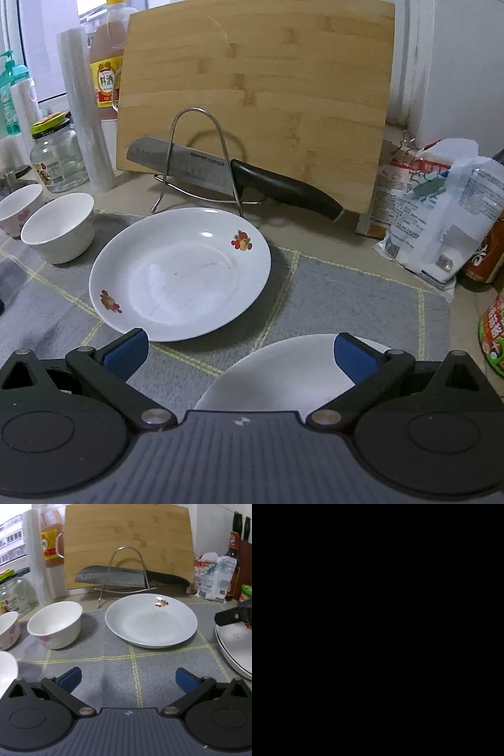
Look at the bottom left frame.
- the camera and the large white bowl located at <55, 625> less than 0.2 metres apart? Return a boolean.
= false
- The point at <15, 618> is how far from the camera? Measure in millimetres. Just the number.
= 267
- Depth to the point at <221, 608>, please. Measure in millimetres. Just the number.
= 355
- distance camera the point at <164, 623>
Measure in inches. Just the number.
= 11.7
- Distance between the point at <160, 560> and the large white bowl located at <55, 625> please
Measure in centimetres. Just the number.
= 30.4
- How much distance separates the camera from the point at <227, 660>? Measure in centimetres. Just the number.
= 19.1
